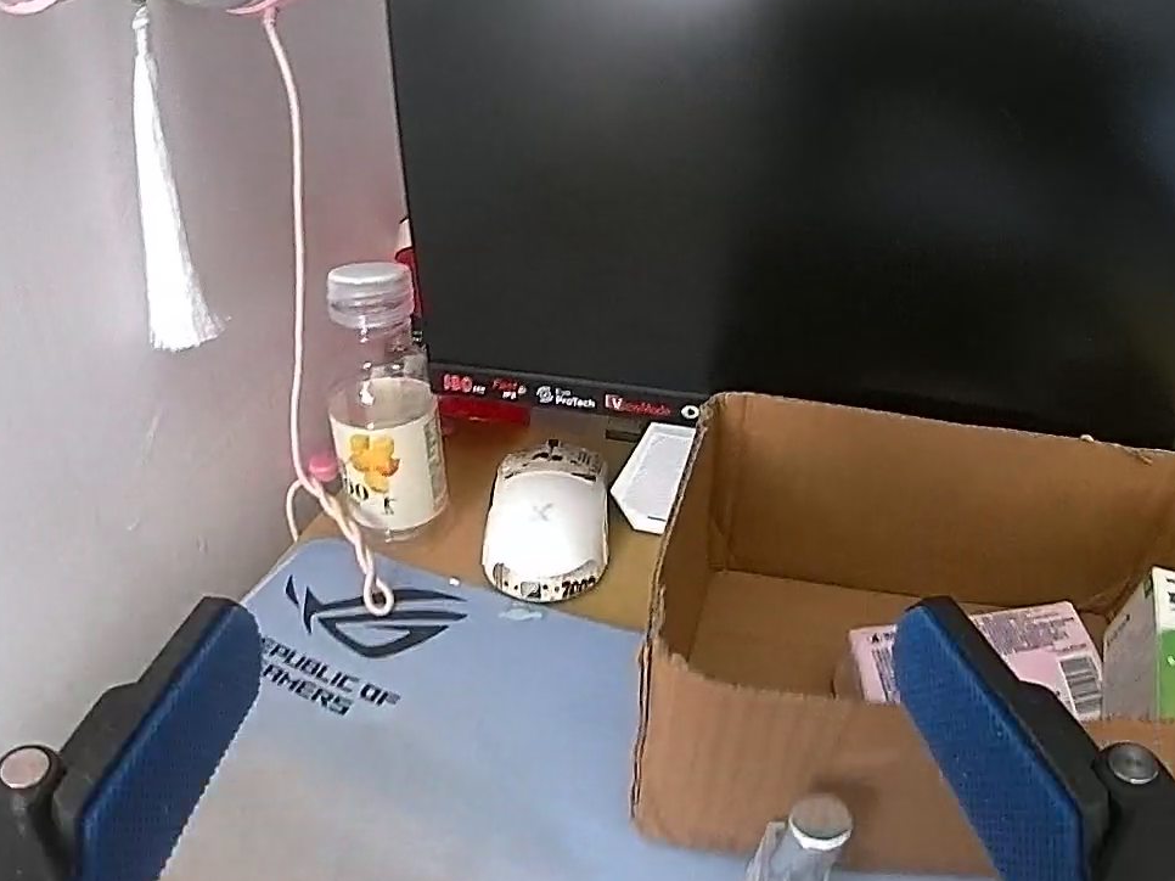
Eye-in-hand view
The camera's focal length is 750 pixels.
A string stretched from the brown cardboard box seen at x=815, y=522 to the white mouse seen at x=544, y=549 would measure 13 cm.
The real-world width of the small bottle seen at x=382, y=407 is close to 5 cm.
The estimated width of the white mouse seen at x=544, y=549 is 6 cm.
